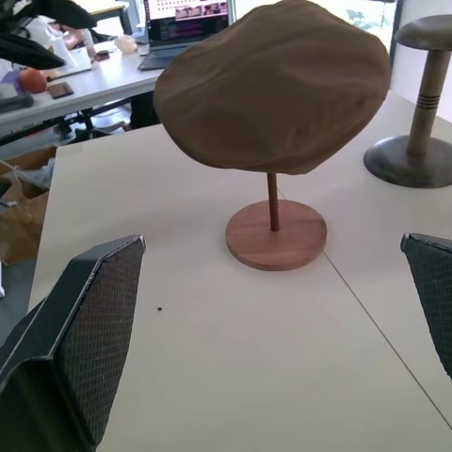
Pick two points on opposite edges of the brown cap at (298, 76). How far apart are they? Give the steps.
Actual size ≈ 22.5 cm
Opposite edges: (185, 152), (366, 32)
Size in pixels = √((366 - 185)² + (152 - 32)²) = 217 px
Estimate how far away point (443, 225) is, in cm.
48.4
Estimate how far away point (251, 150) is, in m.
0.355
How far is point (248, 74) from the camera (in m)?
0.360
